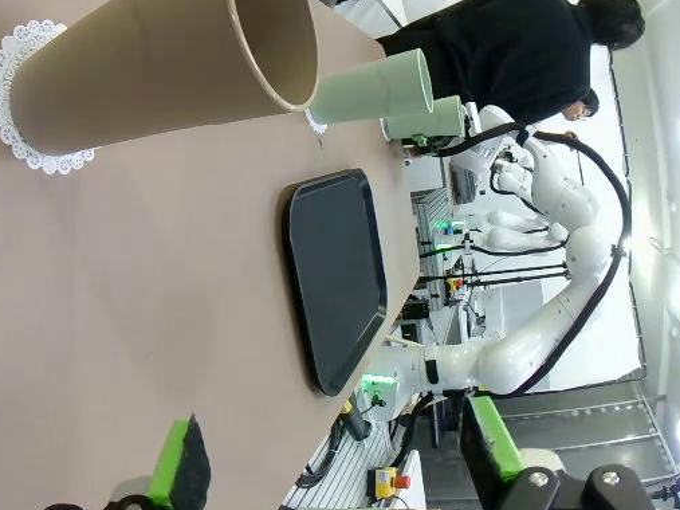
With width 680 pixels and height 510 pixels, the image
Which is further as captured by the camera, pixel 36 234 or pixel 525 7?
pixel 525 7

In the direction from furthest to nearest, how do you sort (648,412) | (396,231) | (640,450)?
(648,412)
(640,450)
(396,231)

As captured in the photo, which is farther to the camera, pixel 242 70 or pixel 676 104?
pixel 676 104

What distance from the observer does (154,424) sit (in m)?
0.31

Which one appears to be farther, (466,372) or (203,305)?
(466,372)

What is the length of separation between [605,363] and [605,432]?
770 millimetres

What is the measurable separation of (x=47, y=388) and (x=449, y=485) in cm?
384.8

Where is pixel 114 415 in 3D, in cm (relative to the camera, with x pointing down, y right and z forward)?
(10.2, -14.3, 27.5)

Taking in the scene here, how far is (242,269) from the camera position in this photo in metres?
0.44

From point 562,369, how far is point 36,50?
3.90 m

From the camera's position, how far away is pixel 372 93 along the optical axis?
0.60 meters

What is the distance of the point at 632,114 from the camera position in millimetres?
3395

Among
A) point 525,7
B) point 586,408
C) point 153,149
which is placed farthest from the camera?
point 586,408

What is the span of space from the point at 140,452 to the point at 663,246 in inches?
166.77

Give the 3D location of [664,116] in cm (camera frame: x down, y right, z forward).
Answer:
(-108.3, 257.7, 315.2)

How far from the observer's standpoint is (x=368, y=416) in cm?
109.3

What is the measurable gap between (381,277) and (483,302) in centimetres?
222.1

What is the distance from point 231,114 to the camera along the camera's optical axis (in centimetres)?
20.1

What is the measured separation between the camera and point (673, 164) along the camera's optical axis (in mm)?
3111

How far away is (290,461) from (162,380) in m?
0.22

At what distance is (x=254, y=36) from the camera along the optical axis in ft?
0.76

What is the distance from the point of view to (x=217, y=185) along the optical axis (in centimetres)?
41.8

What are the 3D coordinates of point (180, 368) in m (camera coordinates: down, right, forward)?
(0.086, -0.120, 0.346)
